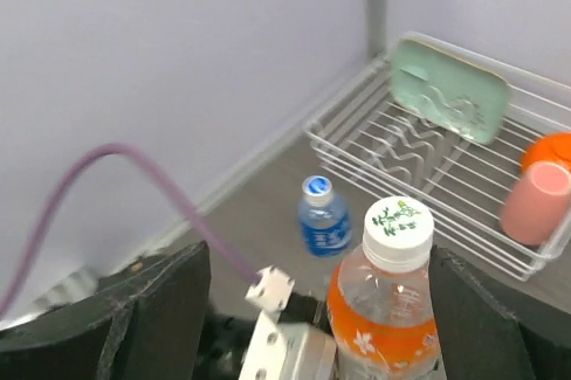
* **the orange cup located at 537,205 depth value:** 598 millimetres
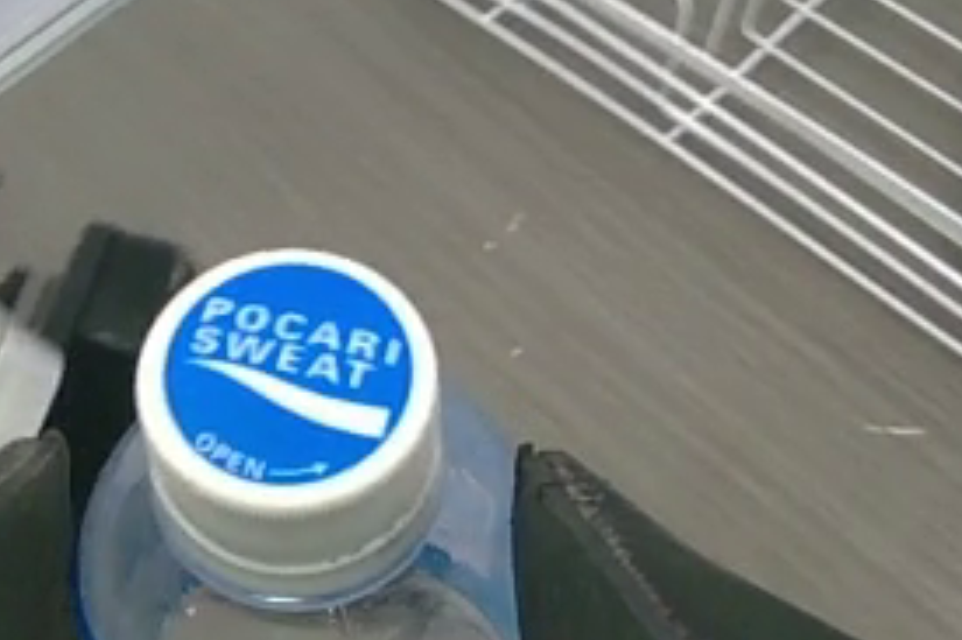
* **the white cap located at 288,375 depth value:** 135 millimetres
